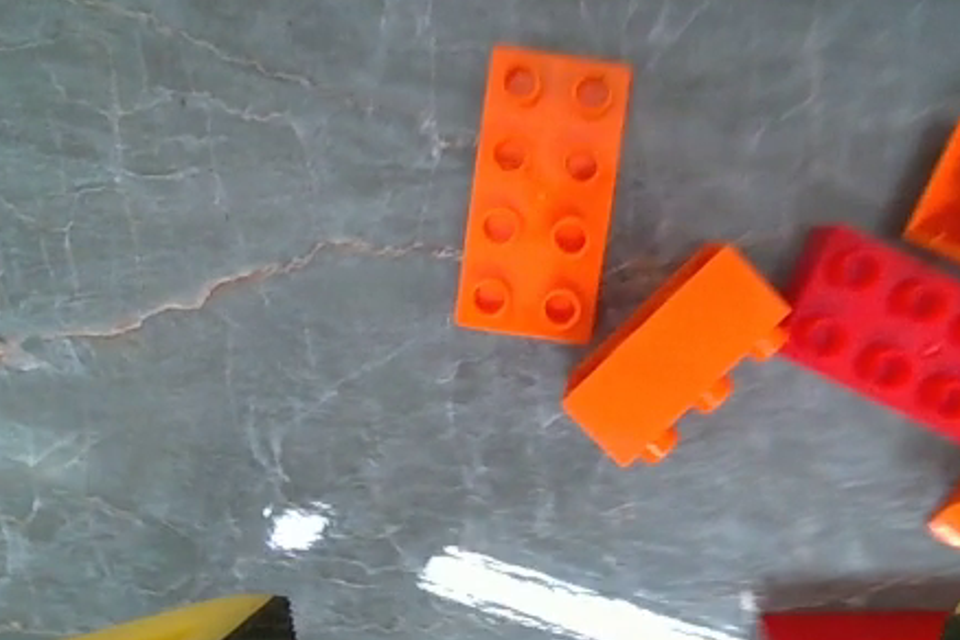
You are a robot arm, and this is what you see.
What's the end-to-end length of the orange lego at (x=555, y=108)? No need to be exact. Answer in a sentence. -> Measured along its longest side, the orange lego at (x=555, y=108) is about 6cm.
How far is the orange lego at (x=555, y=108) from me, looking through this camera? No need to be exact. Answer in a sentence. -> The orange lego at (x=555, y=108) appears at a camera distance of 19cm.
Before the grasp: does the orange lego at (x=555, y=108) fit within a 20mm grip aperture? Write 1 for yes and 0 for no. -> 0
